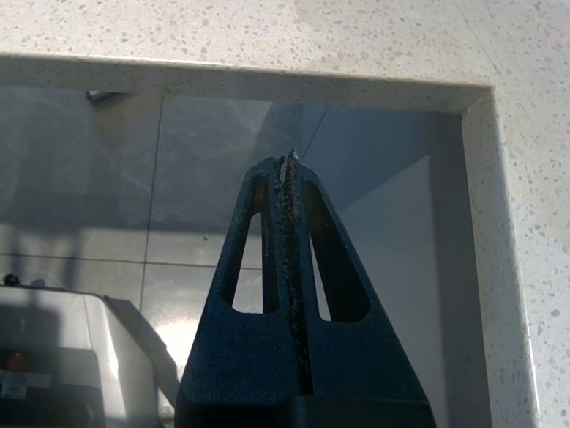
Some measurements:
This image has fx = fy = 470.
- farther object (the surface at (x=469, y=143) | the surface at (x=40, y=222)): The surface at (x=40, y=222)
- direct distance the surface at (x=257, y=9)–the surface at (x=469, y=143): 16.1 cm
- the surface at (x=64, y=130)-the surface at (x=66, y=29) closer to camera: The surface at (x=66, y=29)
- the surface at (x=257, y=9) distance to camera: 28.0 cm
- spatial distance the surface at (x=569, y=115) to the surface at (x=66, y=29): 30.3 cm
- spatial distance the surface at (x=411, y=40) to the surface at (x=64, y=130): 104.2 cm
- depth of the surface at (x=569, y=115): 29.5 cm
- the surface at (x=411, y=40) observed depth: 29.2 cm
